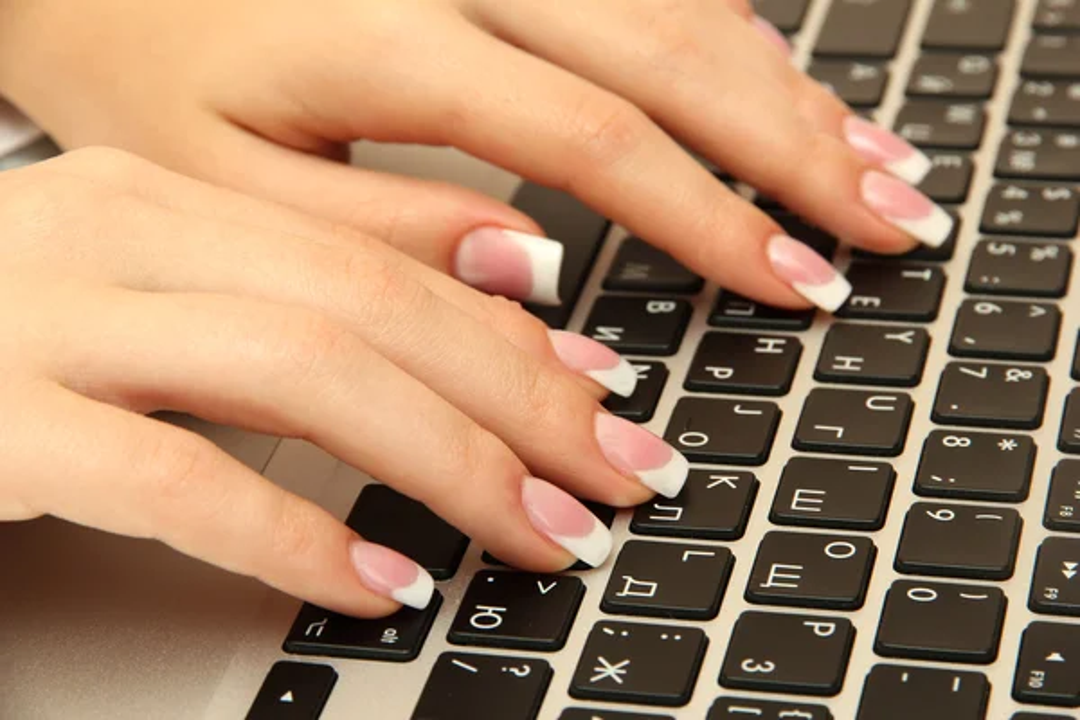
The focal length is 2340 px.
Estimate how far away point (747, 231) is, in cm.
31.6
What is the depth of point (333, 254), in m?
0.290
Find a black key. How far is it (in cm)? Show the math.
Pixel: (362, 634)
Edge pixels: (285, 639), (431, 629)
Apparent span = √((431 − 285)² + (639 − 629)²) = 146 px
Actual span ≈ 1.7 cm
Distance = focal length × actual span / apparent span = 2340 × 1.7 / 146 = 27.2 cm
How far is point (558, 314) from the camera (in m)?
0.318
